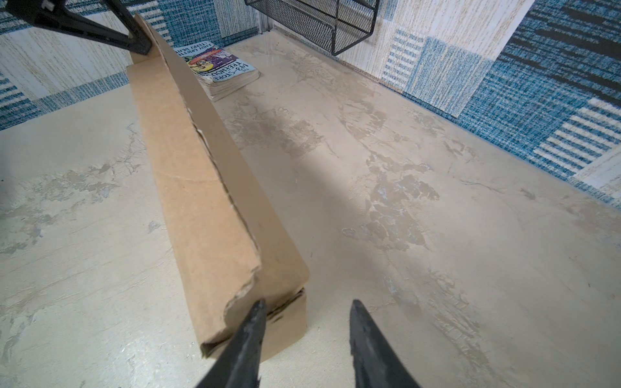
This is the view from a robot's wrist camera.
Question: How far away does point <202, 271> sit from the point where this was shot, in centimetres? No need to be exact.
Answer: Point <202, 271> sits about 11 centimetres away.

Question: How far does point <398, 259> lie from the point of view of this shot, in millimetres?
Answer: Maybe 290 millimetres.

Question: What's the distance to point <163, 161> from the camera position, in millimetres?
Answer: It's 149 millimetres away.

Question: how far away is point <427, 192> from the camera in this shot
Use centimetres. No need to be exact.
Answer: The depth is 35 centimetres.

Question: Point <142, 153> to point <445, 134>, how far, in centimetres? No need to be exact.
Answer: About 56 centimetres apart.

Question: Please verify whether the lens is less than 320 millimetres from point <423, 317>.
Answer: Yes

